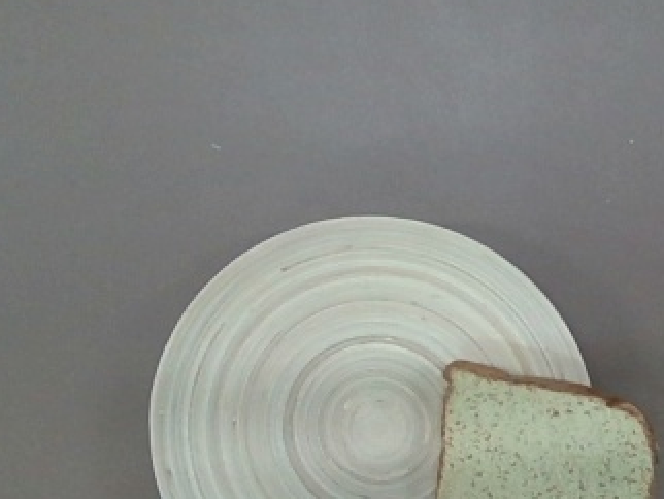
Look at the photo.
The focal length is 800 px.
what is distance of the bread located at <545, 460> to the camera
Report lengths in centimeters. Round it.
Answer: 49 cm.
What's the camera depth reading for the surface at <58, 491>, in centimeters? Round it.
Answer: 59 cm.
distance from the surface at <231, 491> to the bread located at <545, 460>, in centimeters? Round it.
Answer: 22 cm.
